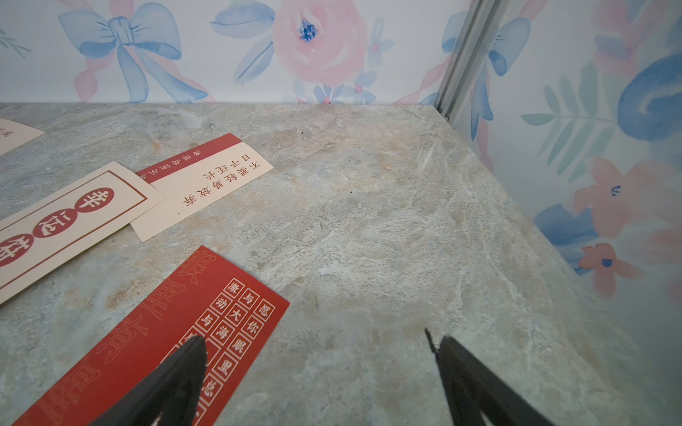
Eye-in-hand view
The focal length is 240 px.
> If I drew a straight line from the red card seen at (x=140, y=332) to the spot at (x=340, y=45), how long would it be?
about 0.412 m
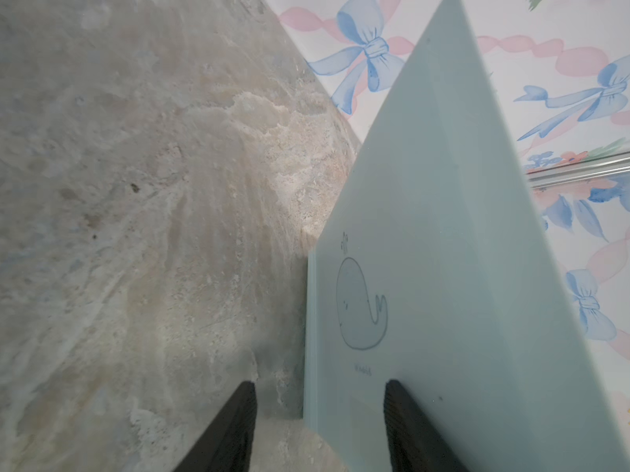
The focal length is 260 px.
> If I drew a straight line from the spot at (x=497, y=112) to the spot at (x=19, y=341), how long would it be?
about 0.174 m
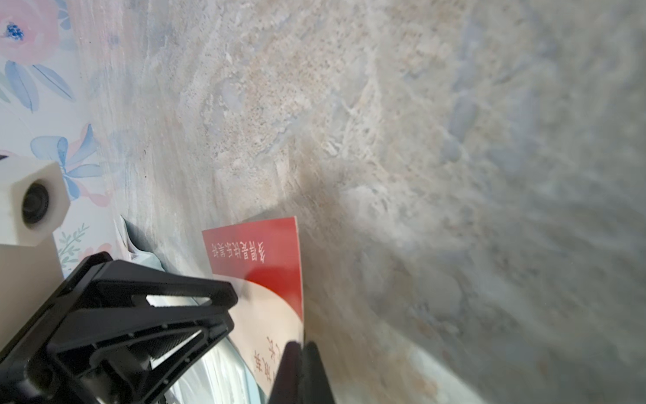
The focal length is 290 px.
> If I drew a straight line from the spot at (x=553, y=276) to the spot at (x=66, y=30), how long would it be?
about 0.810 m
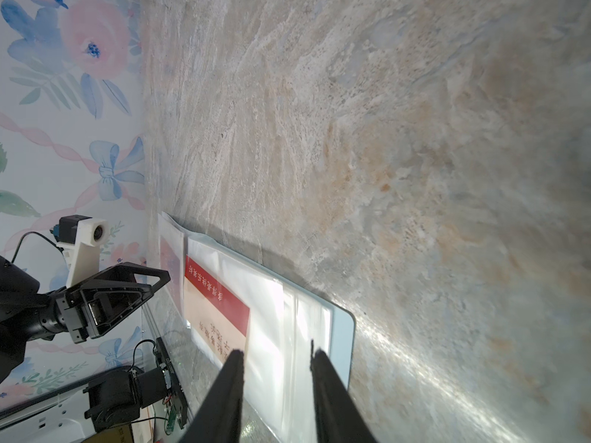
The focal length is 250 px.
> If I drew a straight line from the spot at (x=127, y=96) to the album seen at (x=340, y=334), how long would it be?
about 0.707 m
